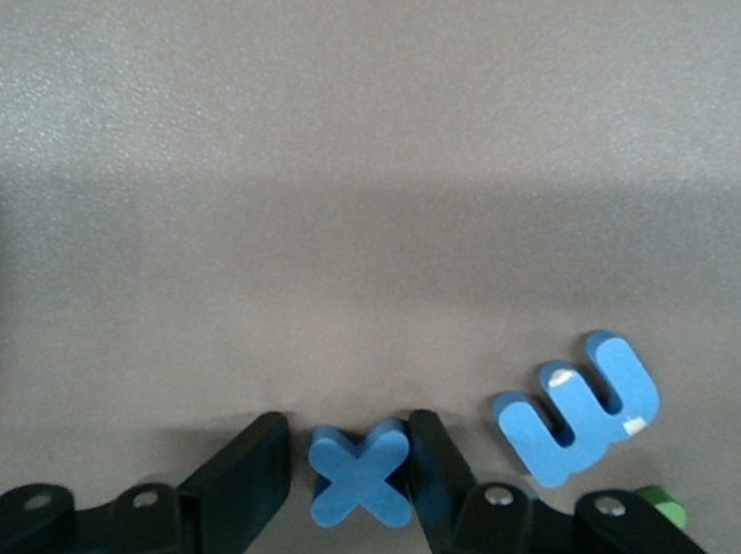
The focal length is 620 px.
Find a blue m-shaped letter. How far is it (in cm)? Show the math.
Location: (576, 408)
Endpoints: (515, 450), (643, 365)
Span in the image = √((643 − 515)² + (450 − 365)²) = 154 px
Real span ≈ 3.7 cm
Depth = focal length × real span / span in the image = 620 × 3.7 / 154 = 14.9 cm
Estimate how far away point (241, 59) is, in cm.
14.4
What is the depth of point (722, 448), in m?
0.157
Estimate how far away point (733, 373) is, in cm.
15.5
